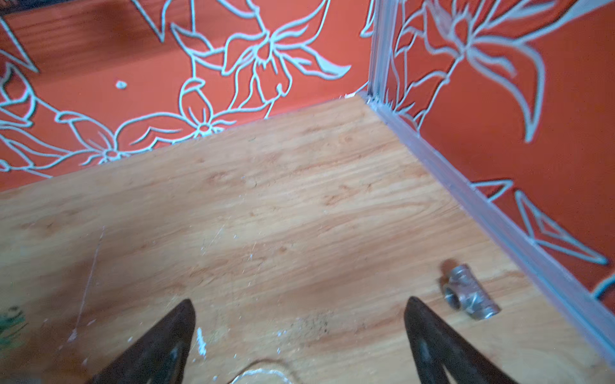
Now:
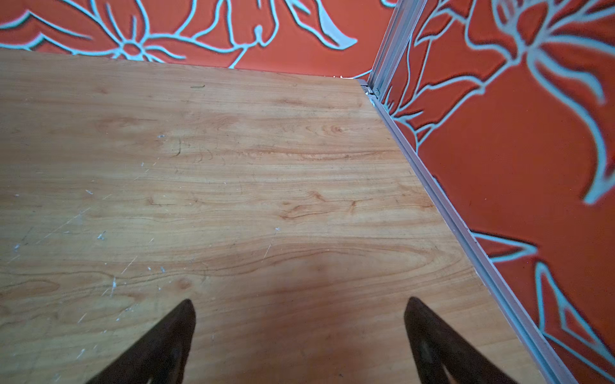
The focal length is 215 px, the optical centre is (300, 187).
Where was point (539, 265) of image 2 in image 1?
[517, 192]
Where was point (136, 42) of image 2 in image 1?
[206, 122]
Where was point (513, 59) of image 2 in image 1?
[459, 56]
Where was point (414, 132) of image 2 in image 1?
[413, 119]
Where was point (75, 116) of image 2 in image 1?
[195, 180]
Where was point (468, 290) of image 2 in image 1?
[455, 219]
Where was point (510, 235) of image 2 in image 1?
[494, 178]
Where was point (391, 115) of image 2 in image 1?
[393, 111]
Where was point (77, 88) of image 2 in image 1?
[188, 164]
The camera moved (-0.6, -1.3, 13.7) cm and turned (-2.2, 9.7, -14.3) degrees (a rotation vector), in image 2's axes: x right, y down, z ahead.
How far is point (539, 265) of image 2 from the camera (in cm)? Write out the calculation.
Same point in image 1: (517, 192)
Lens distortion: small
Without the rotation = (517, 192) rotated by (2.2, -9.7, 14.3) degrees = (448, 226)
Disparity in x = 448 - 539 = -91 px
Pixels from centre = 448 - 300 = 148 px
Depth = (focal length * move right - pixels from centre * move ahead) / disparity = (215 * (-0.6) - 148 * 13.7) / (-91) = (-129 - 2027.6) / (-91) = -2156.6 / (-91) = 23.7 cm
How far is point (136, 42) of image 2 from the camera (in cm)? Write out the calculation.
Same point in image 1: (206, 122)
Lens distortion: small, but non-square pixels can throw off triangulation
Depth ~ 35.8 cm
